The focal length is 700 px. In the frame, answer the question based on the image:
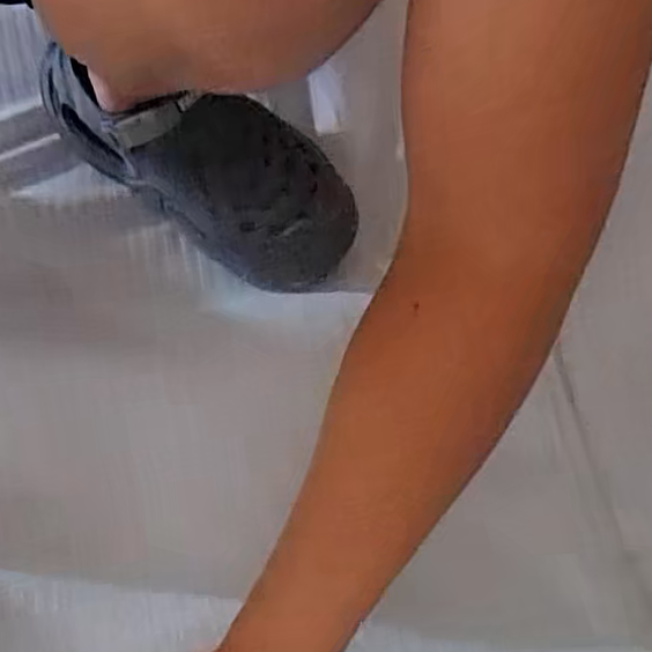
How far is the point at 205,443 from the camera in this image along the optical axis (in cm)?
49.9

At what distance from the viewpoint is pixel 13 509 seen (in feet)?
1.509

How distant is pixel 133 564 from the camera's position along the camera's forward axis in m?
0.452

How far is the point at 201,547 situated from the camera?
1.532ft

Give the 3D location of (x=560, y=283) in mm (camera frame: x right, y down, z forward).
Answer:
(90, -12, 306)

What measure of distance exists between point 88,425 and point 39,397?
0.044 metres

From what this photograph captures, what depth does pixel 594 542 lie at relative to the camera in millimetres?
500

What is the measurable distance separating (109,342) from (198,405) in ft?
0.290

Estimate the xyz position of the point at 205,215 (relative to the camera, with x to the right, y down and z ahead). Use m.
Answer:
(-0.097, -0.077, 0.552)

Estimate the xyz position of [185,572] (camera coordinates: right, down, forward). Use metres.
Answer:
(-0.099, 0.174, 0.457)

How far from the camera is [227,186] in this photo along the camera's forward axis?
21.76 inches

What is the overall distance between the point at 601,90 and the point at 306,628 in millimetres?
255

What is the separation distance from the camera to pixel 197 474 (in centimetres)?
48.9

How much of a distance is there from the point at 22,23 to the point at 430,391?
0.586m

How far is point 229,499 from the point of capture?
0.484 metres

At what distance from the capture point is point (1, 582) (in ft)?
1.302
